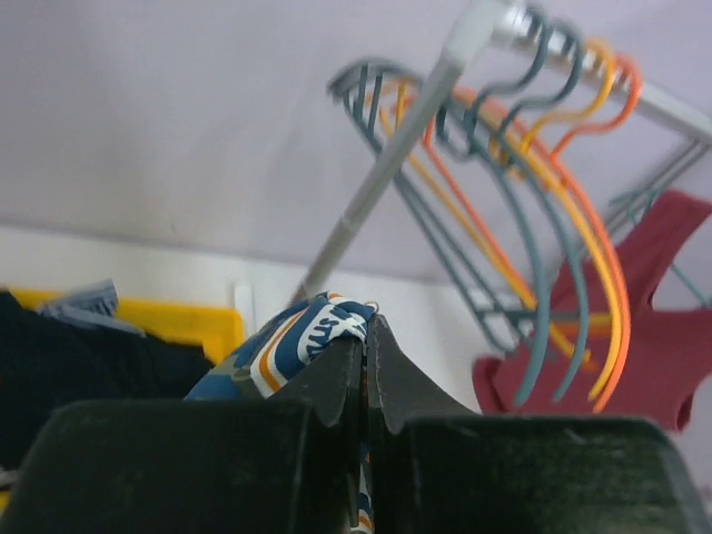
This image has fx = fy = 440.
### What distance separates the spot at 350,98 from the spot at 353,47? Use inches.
4.8 in

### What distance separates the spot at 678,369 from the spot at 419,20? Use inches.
22.0 in

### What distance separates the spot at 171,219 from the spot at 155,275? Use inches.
3.6 in

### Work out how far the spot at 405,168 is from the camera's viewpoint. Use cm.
72.4 cm

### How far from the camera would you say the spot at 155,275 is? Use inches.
27.0 in

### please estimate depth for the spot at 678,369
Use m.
0.561 m

